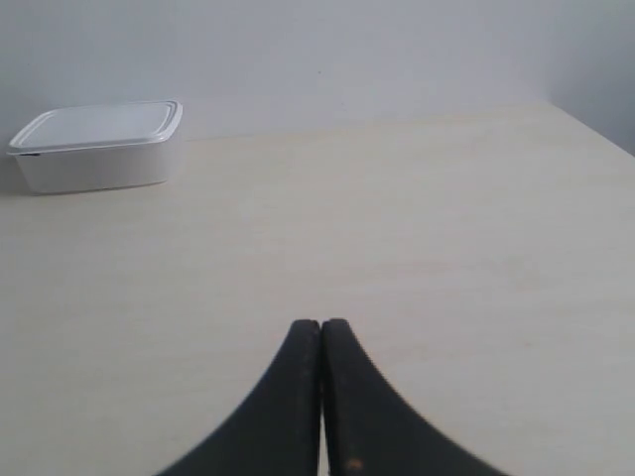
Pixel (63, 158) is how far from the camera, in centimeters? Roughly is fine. Looks like 59 centimeters.
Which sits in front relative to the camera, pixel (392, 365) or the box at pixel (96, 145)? Pixel (392, 365) is closer to the camera.
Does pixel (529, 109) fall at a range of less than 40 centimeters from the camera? no
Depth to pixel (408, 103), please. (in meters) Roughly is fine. Pixel (408, 103) sits about 0.73 meters away.
